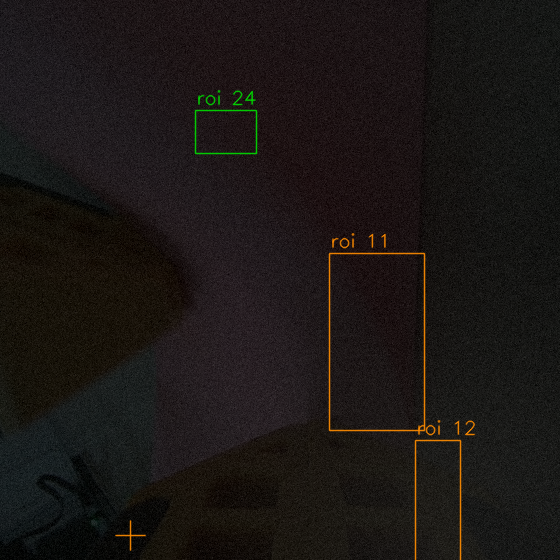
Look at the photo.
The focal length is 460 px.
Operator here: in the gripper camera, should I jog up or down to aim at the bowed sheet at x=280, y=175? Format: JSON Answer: {"answer": "up"}
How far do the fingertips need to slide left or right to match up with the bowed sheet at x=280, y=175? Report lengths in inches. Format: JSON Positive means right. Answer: {"right_in": -0.2}
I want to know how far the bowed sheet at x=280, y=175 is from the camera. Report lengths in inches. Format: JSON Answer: {"answer_in": 2.7}
